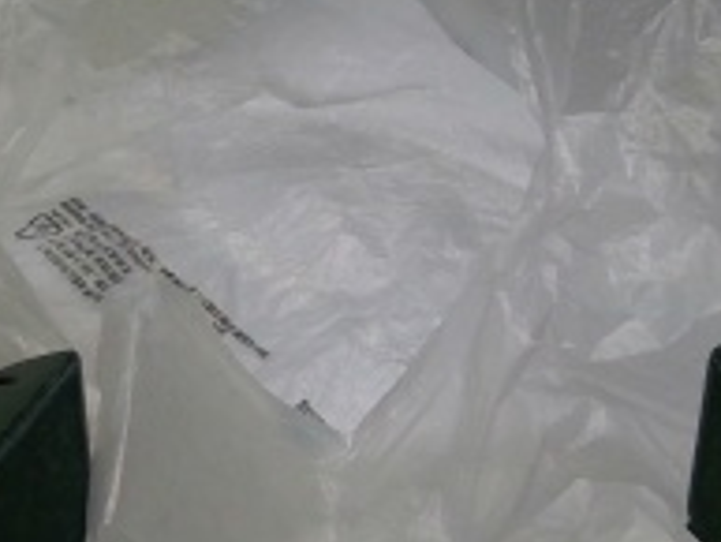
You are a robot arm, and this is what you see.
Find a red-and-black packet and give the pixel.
This photo doesn't show any red-and-black packet.
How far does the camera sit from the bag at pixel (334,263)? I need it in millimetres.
The bag at pixel (334,263) has a depth from the camera of 276 millimeters.
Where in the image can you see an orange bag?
I don't see the orange bag anywhere in the frame.
